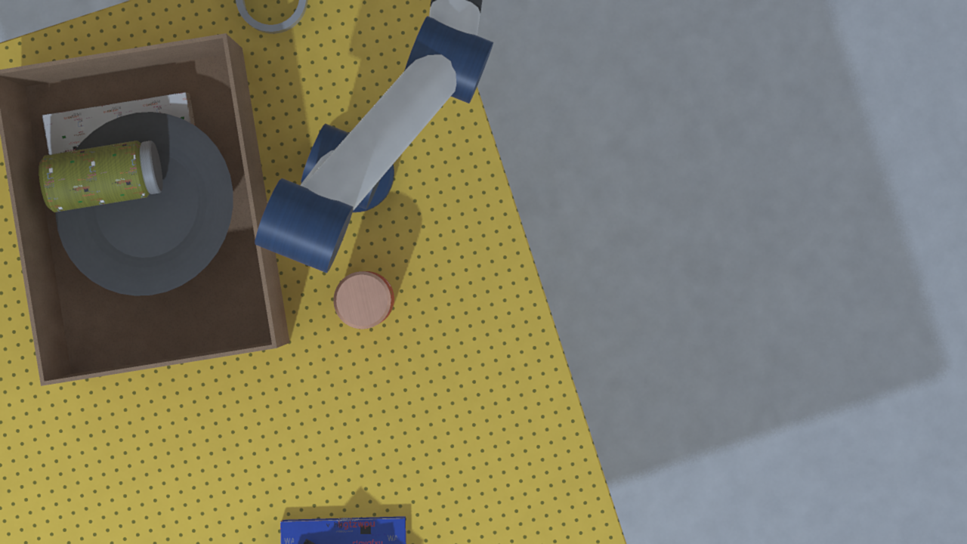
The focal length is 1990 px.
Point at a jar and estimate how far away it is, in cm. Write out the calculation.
Position in the image: (100, 175)
Edges: (40, 185), (160, 165)
Size in pixels = sqrt((160 - 40)^2 + (185 - 165)^2) = 122 px
Real size: about 15.4 cm
Distance = focal length * real size / size in pixels = 1990 * 15.4 / 122 = 251.2 cm
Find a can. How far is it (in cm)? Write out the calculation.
Position in the image: (363, 299)
Edges: (333, 299), (393, 299)
Size in pixels = 393 - 333 = 60 px
Real size: about 7.8 cm
Distance = focal length * real size / size in pixels = 1990 * 7.8 / 60 = 258.7 cm
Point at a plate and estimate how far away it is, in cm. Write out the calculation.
Position in the image: (155, 224)
Edges: (119, 293), (174, 116)
Size in pixels = sqrt((174 - 119)^2 + (293 - 116)^2) = 185 px
Real size: about 24.2 cm
Distance = focal length * real size / size in pixels = 1990 * 24.2 / 185 = 260.3 cm
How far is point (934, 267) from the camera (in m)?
3.620
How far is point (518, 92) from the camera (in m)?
3.618
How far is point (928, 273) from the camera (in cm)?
362.0
